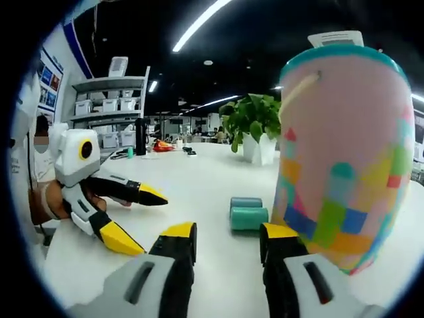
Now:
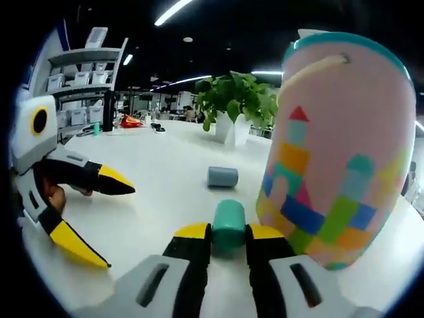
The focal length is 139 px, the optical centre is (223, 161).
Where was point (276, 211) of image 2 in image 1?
[281, 219]
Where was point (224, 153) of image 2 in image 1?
[252, 172]
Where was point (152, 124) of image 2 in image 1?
[184, 148]
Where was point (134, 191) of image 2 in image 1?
[167, 202]
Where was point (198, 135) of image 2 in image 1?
[227, 156]
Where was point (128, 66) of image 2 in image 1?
[154, 92]
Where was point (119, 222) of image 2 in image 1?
[152, 227]
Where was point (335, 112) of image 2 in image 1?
[317, 126]
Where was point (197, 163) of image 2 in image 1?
[224, 183]
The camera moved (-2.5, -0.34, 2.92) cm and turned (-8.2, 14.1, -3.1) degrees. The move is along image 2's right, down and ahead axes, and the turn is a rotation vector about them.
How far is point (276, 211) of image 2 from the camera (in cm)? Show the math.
Same point in image 1: (281, 219)
Lens distortion: too large to triangulate
Depth by eye ≈ 11.8 cm
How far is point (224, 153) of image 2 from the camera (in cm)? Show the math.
Same point in image 1: (252, 172)
Lens distortion: small
With the camera's turn undone = (252, 172) rotated by (8.2, -14.1, 3.1) degrees = (217, 153)
Shift in x = 217 - 224 = -7 px, too small to triangulate
Depth by eye ≈ 41.3 cm
